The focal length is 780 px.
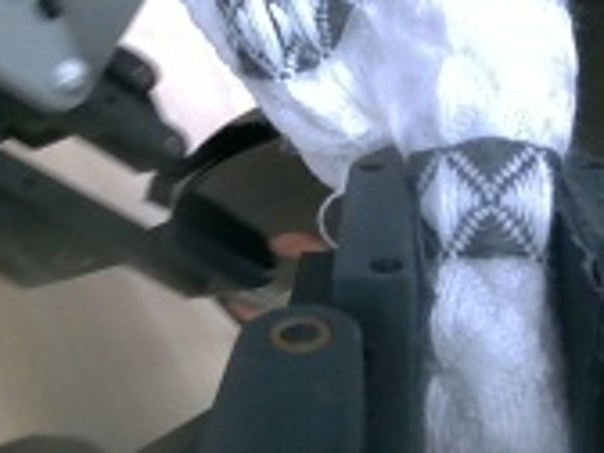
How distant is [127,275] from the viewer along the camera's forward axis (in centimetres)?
33.3

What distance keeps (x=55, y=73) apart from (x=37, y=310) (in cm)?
18.8

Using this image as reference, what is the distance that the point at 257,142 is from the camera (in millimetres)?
188

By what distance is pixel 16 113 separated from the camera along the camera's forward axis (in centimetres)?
17.6

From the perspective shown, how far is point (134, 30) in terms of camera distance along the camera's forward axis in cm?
35.9

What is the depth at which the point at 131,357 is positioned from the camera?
1.070 feet

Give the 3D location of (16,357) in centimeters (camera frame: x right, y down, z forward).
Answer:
(-10.8, 5.0, 32.2)

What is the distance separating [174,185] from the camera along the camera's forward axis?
227 mm

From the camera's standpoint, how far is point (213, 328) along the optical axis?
0.332 meters

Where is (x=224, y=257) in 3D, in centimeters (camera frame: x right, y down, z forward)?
(-2.1, 0.8, 23.0)

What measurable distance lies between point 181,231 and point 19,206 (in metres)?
0.045

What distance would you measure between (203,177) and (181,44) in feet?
0.535

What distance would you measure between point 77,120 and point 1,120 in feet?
0.119

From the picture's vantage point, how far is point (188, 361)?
328 mm

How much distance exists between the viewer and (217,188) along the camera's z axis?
21.6 cm

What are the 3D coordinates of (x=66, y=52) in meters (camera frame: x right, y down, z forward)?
(-0.046, -0.035, 0.160)
